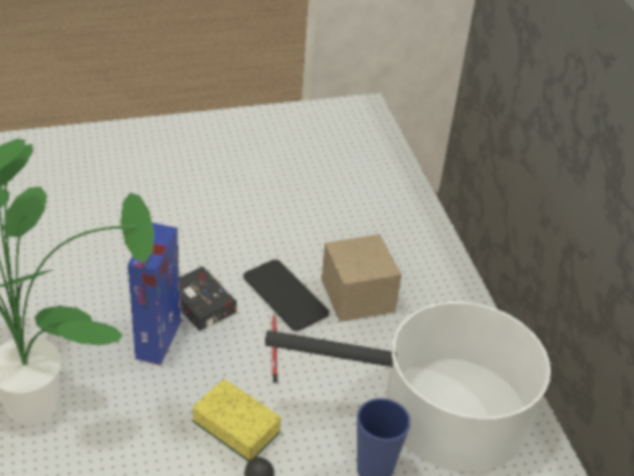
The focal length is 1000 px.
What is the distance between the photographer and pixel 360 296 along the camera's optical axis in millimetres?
1491

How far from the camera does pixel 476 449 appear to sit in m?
1.301

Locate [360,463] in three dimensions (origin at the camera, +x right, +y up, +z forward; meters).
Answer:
(0.054, -0.287, 1.289)

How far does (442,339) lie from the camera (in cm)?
144.7

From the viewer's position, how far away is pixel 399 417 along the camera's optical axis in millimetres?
1277

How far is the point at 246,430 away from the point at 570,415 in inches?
26.63

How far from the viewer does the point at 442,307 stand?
1.403 m

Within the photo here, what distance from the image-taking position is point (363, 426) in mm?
1290

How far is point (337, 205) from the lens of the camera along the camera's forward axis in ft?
5.645

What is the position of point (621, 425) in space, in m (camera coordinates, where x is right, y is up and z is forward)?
(0.459, -0.284, 1.585)

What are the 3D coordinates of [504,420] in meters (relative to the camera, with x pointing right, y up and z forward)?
(0.228, -0.224, 1.266)

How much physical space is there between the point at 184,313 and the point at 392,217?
41.5cm

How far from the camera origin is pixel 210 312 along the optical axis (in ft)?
4.831

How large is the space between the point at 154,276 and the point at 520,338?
1.642 ft

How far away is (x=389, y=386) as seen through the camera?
1356 mm
